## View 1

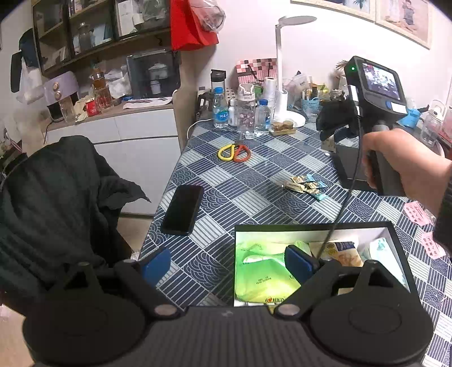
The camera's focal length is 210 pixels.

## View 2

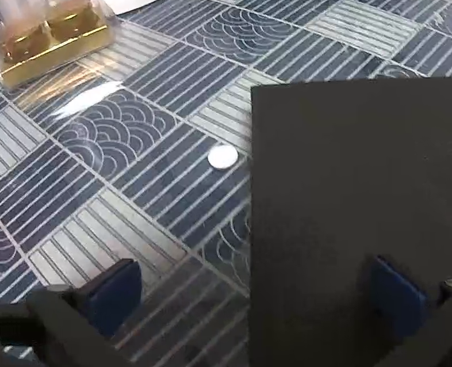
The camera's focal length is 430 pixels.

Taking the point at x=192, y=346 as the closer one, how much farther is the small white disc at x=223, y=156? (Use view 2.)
6.5 centimeters
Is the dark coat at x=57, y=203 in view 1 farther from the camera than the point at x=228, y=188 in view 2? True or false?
True
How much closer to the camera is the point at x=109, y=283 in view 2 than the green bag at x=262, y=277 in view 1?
17.6 centimeters
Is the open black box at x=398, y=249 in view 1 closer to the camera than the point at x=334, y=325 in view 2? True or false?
False
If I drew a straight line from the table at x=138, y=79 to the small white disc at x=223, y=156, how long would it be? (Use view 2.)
11.1 centimeters
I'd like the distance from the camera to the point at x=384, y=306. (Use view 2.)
13.1 centimeters
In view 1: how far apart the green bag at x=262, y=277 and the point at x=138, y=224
127.1 centimeters
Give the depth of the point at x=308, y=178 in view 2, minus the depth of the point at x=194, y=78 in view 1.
-83.2 centimeters
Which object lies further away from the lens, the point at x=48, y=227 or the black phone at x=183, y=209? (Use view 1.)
The black phone at x=183, y=209
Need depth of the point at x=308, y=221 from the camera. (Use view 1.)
48.1 centimeters
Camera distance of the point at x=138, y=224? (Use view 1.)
137.5 centimeters
